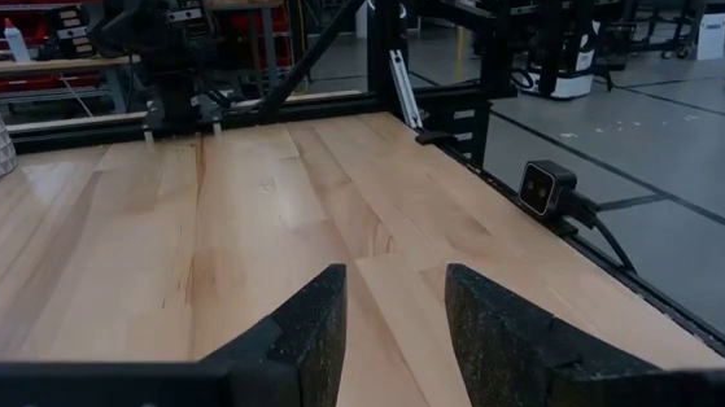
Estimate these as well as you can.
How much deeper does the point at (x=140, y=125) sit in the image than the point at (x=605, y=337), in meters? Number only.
0.434

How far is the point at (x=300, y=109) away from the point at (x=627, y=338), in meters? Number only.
0.640

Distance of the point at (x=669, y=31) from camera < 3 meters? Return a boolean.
False

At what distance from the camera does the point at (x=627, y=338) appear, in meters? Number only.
0.294

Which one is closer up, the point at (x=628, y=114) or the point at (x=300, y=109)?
point at (x=300, y=109)

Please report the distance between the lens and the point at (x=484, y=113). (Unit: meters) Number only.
0.895

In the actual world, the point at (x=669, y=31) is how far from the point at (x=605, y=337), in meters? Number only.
5.923

